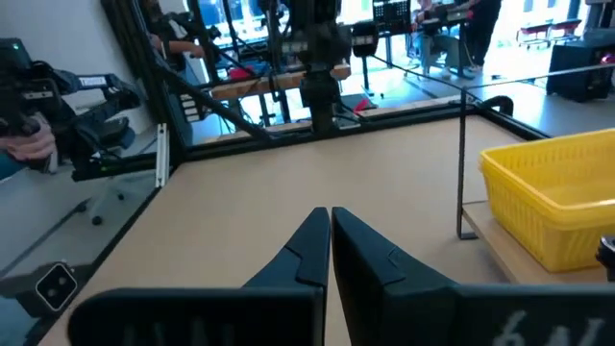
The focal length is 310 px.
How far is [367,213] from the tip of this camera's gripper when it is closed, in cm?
43.3

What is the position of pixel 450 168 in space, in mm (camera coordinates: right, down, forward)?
(288, -10, 624)

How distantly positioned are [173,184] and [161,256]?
31.1 cm

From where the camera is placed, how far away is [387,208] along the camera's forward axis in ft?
1.755

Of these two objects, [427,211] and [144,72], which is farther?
[144,72]

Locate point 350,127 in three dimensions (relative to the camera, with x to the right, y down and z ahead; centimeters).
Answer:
(12.1, -12.9, 86.7)

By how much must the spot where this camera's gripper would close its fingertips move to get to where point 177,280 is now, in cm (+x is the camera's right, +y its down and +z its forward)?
(-19.8, 13.6, 34.2)

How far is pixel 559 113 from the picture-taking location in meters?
2.665

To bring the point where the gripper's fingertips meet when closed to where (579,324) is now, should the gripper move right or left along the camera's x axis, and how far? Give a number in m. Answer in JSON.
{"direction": "right", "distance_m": 0.022}

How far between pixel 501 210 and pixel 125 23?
77.3cm

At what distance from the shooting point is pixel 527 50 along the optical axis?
3350 millimetres

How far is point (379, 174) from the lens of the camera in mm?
653

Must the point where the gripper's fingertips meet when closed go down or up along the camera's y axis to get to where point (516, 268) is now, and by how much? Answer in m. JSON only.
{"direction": "down", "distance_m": 0.073}

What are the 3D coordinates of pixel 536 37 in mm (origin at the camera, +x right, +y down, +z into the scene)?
(2451, -1447, 3293)

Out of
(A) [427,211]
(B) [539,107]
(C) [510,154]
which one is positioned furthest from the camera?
(B) [539,107]

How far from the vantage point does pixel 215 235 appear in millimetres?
543

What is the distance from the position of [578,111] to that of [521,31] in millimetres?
1181

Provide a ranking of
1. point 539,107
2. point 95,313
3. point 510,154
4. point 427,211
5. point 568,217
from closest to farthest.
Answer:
point 95,313 → point 568,217 → point 510,154 → point 427,211 → point 539,107

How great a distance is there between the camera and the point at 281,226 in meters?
0.535

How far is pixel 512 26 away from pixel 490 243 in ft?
12.893

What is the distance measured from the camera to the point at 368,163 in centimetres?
70.6

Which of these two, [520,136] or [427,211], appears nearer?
[427,211]

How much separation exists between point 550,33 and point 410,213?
3.963 m

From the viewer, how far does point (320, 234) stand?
0.082 meters

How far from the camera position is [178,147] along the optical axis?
78.3 centimetres

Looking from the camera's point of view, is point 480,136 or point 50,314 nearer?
point 50,314

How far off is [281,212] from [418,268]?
521mm
